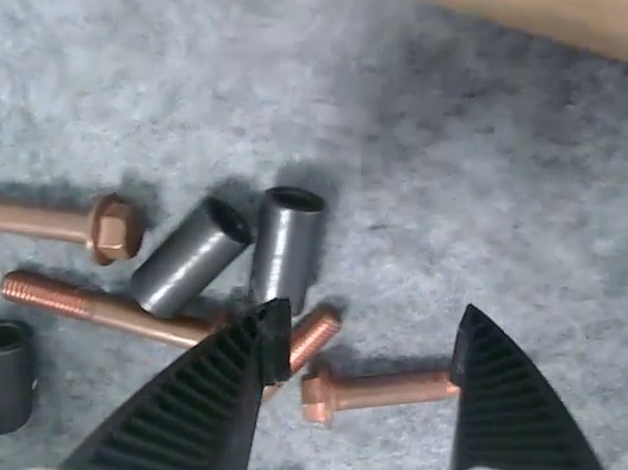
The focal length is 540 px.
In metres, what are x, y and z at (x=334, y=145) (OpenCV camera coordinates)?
(0.006, -0.025, 0.151)

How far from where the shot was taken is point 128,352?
0.18 metres

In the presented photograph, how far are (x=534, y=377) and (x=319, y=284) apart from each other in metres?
0.08

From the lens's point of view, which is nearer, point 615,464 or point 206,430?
point 206,430

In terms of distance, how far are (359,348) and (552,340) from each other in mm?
62

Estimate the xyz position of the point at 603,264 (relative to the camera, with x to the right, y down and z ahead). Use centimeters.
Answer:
(8.7, 0.9, 16.4)

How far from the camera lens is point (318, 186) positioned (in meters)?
0.16

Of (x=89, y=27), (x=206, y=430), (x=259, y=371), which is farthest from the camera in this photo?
(x=89, y=27)

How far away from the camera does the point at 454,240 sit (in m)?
0.16

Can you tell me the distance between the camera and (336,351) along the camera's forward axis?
0.18 meters

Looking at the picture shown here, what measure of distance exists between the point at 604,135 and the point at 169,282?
0.13m

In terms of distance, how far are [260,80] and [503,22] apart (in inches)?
2.52

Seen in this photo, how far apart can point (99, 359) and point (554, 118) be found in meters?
0.16

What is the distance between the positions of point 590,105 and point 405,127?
4.9 centimetres

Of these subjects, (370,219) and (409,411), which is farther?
(409,411)

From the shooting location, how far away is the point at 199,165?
155mm

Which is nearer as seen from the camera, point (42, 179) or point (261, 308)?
point (261, 308)

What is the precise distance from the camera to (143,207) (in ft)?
0.53

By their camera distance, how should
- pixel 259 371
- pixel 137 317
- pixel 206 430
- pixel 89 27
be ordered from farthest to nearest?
pixel 137 317
pixel 89 27
pixel 259 371
pixel 206 430

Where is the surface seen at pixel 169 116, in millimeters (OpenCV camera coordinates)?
(-40, -33, 150)

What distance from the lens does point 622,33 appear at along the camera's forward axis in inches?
2.98

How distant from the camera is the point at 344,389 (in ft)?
0.57

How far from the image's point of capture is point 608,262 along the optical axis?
0.16 meters
